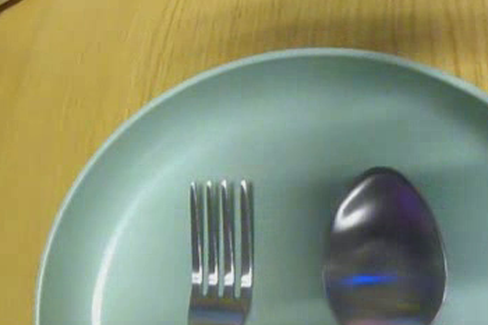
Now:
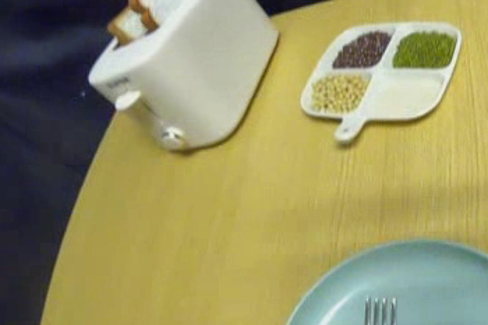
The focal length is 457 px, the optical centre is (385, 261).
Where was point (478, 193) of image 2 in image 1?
out of view
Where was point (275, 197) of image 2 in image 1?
[75, 40]
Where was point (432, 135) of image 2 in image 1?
out of view
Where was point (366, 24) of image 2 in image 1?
out of view
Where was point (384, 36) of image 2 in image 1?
out of view
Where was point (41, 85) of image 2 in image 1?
out of view
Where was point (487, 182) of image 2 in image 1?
out of view
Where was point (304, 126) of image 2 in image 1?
out of view
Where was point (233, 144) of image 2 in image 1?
out of view
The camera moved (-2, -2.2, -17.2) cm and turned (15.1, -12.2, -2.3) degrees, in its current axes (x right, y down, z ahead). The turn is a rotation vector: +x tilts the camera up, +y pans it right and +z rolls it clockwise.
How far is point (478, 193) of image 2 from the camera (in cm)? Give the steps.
In image 1: out of view, so can't triangulate
Estimated depth ≈ 35.5 cm
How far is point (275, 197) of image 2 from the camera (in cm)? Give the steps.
In image 1: (75, 40)
Lens distortion: too large to triangulate
Estimated depth ≈ 41.8 cm
